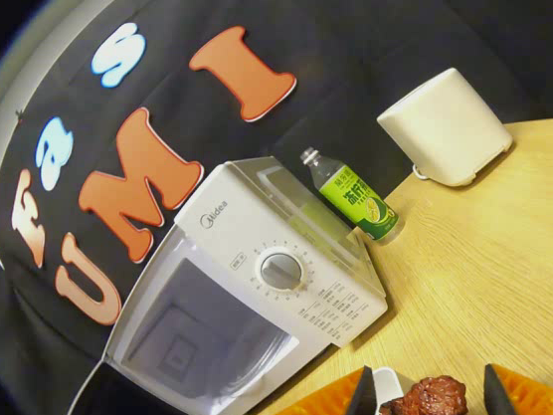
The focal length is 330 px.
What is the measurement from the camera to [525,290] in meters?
0.18

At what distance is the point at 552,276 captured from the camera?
0.17 metres

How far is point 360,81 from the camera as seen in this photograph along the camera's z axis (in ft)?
2.40

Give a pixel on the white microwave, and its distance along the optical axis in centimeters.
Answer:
(260, 273), 31.1 centimeters

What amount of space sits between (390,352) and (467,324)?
9.3 centimetres

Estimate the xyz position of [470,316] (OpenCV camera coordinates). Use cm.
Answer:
(15.9, 10.9, 21.7)

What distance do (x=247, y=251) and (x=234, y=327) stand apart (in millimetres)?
138

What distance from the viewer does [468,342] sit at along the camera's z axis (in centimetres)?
19.7

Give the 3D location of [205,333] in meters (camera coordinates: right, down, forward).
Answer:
(-0.108, 0.175, 0.382)

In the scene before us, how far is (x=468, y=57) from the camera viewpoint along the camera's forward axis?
67.4cm

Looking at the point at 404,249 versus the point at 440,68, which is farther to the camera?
the point at 440,68

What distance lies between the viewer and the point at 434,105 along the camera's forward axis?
0.35m

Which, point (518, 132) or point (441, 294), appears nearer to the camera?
point (441, 294)

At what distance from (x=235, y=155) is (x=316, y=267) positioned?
554mm

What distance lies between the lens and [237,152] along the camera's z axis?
794mm

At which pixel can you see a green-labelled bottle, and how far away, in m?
(351,198), 0.468 m

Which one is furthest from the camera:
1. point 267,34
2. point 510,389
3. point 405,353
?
point 267,34

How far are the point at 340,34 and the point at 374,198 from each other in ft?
1.82

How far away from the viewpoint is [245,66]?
0.76m

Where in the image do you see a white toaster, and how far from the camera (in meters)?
[447,125], 0.357 meters
